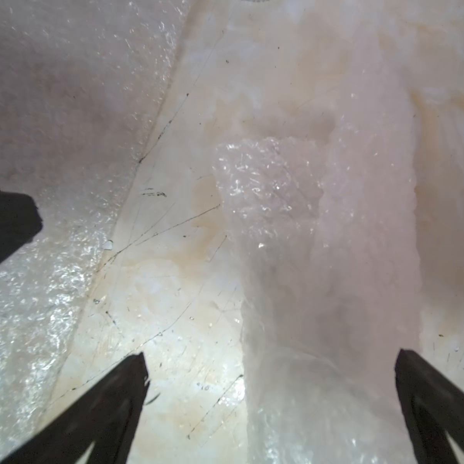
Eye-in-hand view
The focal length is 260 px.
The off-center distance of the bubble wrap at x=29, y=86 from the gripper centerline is 164 millimeters left.
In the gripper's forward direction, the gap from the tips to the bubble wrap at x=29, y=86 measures 136 millimeters.
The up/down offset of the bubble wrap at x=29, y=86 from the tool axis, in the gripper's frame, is 90 millimeters up.
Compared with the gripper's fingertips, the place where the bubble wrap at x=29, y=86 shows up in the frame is higher.
